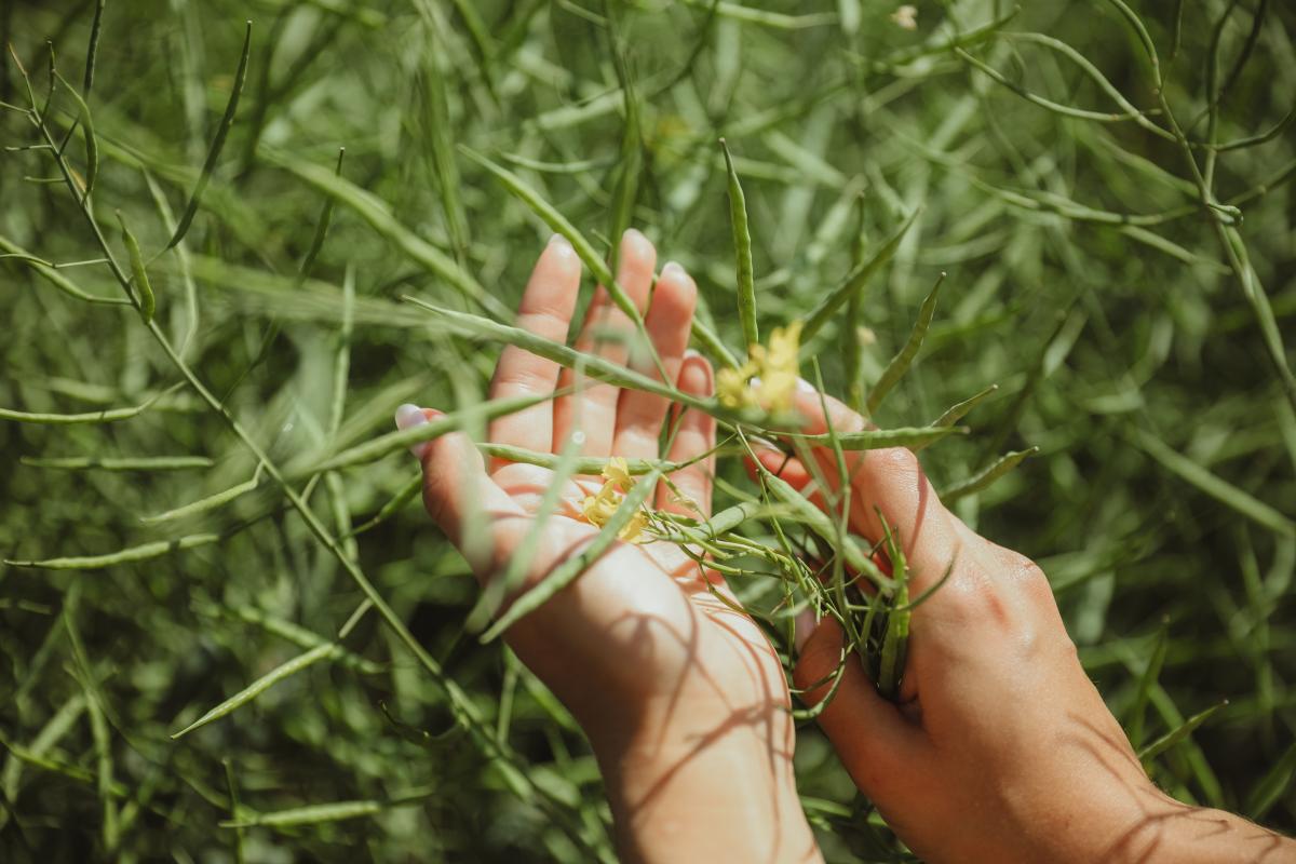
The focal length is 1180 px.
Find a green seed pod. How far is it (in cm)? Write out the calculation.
Position in the image: (137, 272)
Edges: (119, 210), (150, 320)
Apparent size = sqrt((150 - 119)^2 + (320 - 210)^2) = 114 px
True size ≈ 3.8 cm
Depth = focal length * true size / apparent size = 1180 * 3.8 / 114 = 39.3 cm
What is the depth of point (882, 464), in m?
0.439
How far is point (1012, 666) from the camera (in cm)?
43.4
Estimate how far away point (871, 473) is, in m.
0.441
